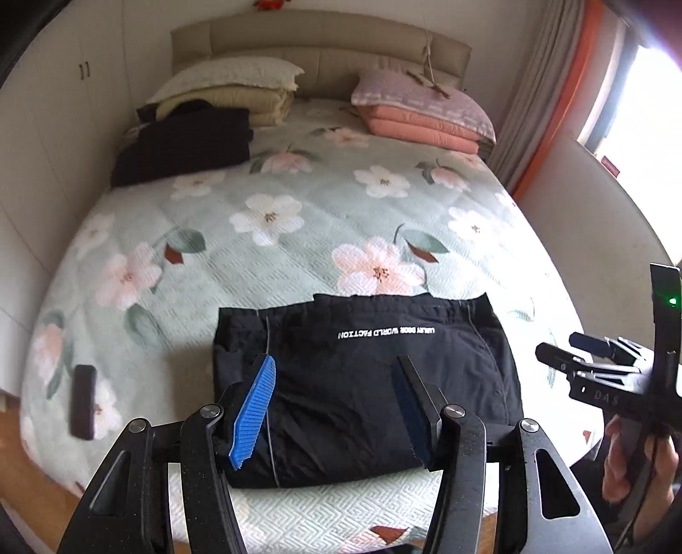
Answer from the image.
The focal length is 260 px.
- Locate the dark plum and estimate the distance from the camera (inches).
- no dark plum in this image
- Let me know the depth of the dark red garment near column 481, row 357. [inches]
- not in this picture
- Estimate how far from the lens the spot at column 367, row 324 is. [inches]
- 15.9 inches
